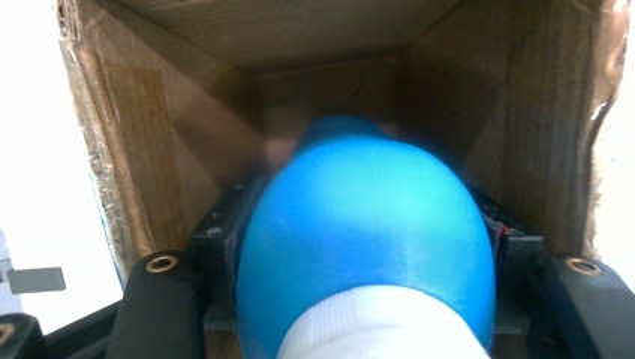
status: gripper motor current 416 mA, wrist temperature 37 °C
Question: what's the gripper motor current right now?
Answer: the gripper motor current is 416 mA.

Question: Compute the depth of the surface at (249, 91) in camera coordinates.
Answer: about 0.199 m

Question: Is the rounded blue bulb at (367, 225) nearer to the point the photo was taken from than the surface at (277, 160)?
Answer: yes

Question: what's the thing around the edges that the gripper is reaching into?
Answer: it's an open cardboard box.

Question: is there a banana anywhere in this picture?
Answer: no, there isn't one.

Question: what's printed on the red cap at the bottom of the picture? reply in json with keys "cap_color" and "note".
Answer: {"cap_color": "white", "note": "the cap at the bottom is white, not red, and no print is visible on it"}

